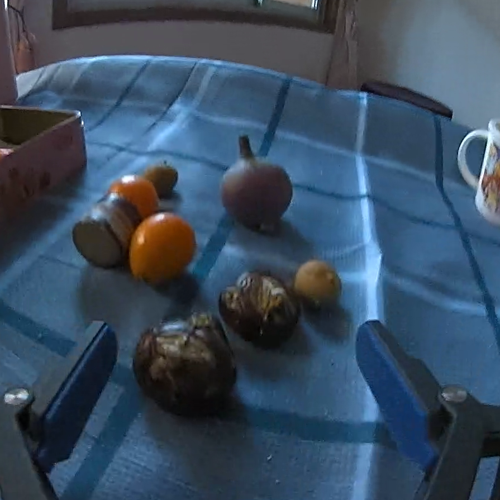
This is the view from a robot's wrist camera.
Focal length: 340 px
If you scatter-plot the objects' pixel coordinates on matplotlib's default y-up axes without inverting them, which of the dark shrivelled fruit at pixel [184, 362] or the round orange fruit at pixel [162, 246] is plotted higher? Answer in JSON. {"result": "the dark shrivelled fruit"}
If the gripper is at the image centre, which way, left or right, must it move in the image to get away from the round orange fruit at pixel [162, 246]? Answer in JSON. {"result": "right"}
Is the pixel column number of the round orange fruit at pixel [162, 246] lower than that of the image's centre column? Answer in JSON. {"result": "yes"}
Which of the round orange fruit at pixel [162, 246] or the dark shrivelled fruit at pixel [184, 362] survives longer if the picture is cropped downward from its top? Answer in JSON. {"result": "the dark shrivelled fruit"}
